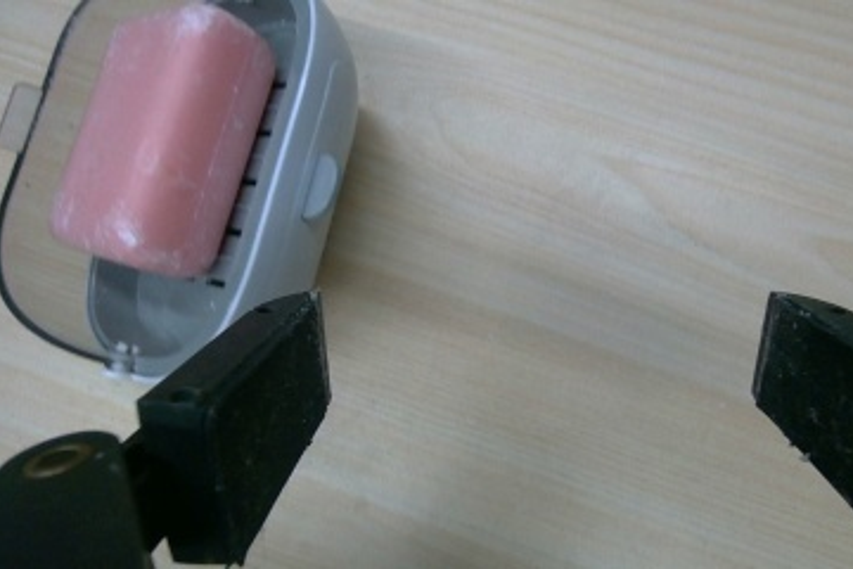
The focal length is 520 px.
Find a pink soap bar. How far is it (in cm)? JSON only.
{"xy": [159, 150], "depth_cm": 14.3}
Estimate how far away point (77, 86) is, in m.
0.212
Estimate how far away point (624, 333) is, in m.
0.193
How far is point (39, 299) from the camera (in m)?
0.199
